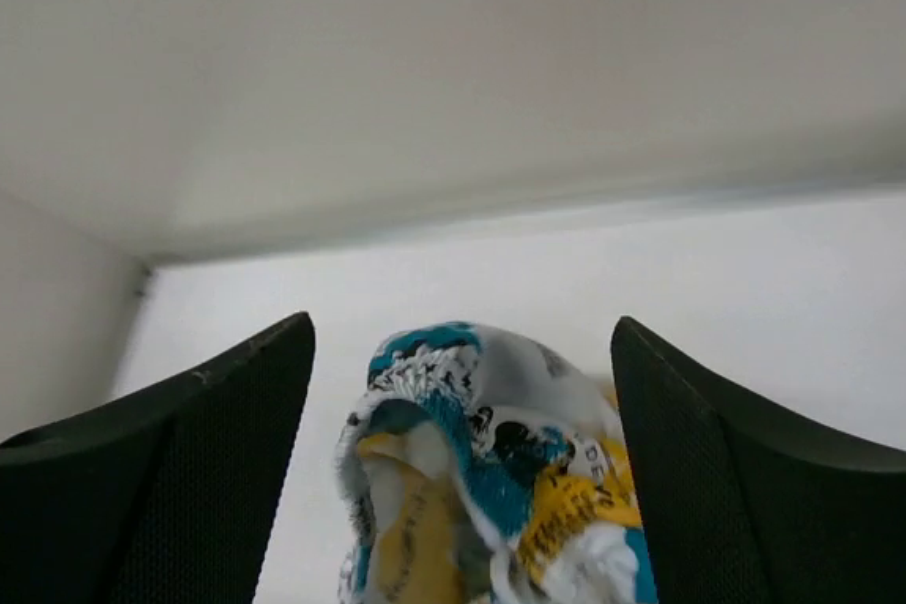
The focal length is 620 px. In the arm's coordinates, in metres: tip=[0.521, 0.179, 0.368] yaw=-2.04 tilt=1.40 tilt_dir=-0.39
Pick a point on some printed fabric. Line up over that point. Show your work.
Printed fabric: pixel (487, 477)
Spot straight below the gripper: (698, 506)
Offset right in the picture ≈ -0.070 m
Offset up in the picture ≈ -0.004 m
Picture right, in the arm's axes = (cos(yaw), sin(yaw)) = (cos(-2.04), sin(-2.04)) = (-0.452, -0.892)
Picture up, in the arm's axes = (-sin(yaw), cos(yaw)) = (0.892, -0.452)
Move = offset right * picture right + offset up * picture up = -0.070 * (-0.452, -0.892) + (-0.004) * (0.892, -0.452) = (0.028, 0.064) m
Target = tip + move = (0.521, 0.179) + (0.028, 0.064) = (0.549, 0.243) m
Length of the move = sqrt(0.028^2 + 0.064^2) = 0.070 m
Lined up already (within 0.02 m)? 0.070 >= 0.02, so no
